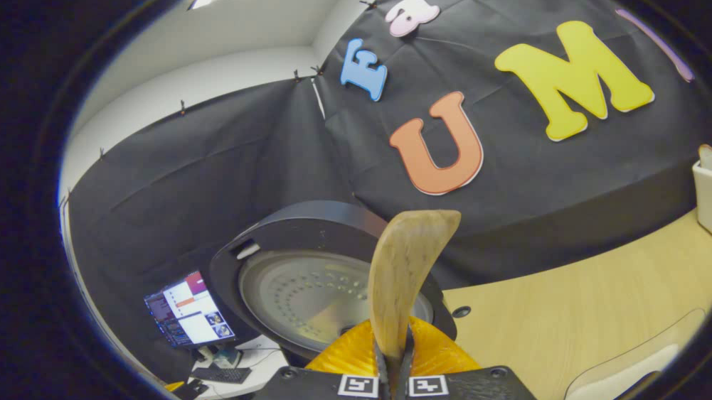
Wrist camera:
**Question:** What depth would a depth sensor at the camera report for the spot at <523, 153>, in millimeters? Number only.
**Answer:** 485

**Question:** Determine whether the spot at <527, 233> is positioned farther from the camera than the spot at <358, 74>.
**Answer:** Nope

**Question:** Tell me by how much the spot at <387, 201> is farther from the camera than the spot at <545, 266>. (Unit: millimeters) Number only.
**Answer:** 443

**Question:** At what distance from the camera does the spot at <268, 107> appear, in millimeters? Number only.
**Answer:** 1023

